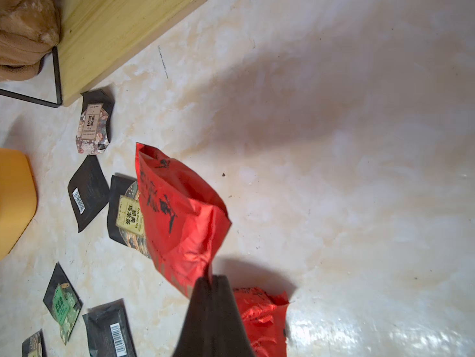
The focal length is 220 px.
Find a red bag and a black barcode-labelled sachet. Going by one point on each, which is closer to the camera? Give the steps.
Red bag: at (187, 222), depth ~ 9.0 cm
Black barcode-labelled sachet: at (75, 193), depth ~ 34.0 cm
Compare the depths: 9.0 < 34.0
Closer: red bag
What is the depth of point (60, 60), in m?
0.360
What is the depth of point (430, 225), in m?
0.138
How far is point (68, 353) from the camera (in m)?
0.341
